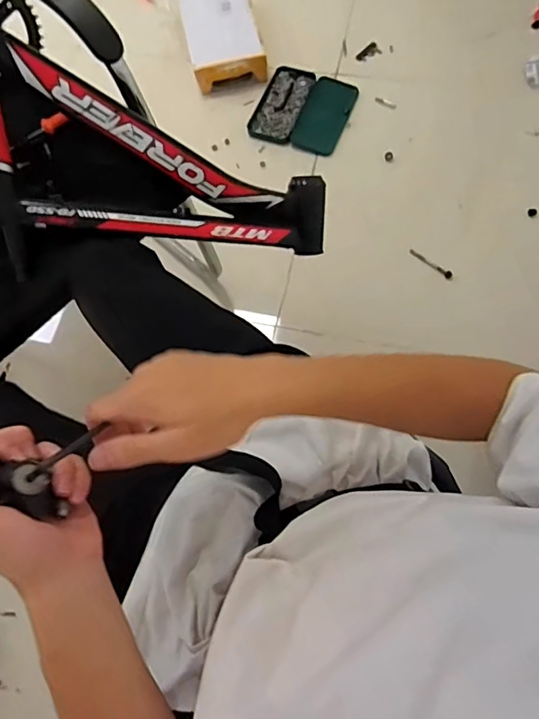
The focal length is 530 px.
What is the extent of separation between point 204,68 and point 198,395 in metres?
1.319

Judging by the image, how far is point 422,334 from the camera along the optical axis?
1.199 meters

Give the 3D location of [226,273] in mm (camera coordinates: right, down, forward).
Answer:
(-101, -205, 1263)

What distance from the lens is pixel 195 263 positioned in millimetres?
1264

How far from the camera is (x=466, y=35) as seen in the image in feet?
4.941

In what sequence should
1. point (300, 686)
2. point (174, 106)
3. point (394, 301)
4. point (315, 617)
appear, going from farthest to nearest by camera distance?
point (174, 106) → point (394, 301) → point (315, 617) → point (300, 686)

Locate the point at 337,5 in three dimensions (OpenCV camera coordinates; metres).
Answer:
(0.197, -1.023, 1.536)

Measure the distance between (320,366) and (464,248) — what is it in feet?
3.203

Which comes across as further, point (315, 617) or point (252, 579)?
point (252, 579)

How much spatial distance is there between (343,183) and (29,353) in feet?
2.780

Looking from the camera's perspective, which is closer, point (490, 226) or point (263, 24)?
point (490, 226)

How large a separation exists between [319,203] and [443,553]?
61.9cm

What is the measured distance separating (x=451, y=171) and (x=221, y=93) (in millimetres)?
659

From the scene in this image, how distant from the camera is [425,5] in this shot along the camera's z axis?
1543 mm

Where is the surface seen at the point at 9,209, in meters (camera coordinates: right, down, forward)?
(-0.363, -0.209, 0.741)

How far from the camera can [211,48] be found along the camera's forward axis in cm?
147.4

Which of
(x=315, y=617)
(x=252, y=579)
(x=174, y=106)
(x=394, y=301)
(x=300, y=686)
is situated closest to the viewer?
(x=300, y=686)

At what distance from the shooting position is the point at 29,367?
45.81 inches

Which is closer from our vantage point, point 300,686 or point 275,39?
point 300,686

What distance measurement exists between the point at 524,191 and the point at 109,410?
4.058 ft

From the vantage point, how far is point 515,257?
1241 mm

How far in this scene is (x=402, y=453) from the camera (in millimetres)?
527

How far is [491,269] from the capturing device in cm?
124.5
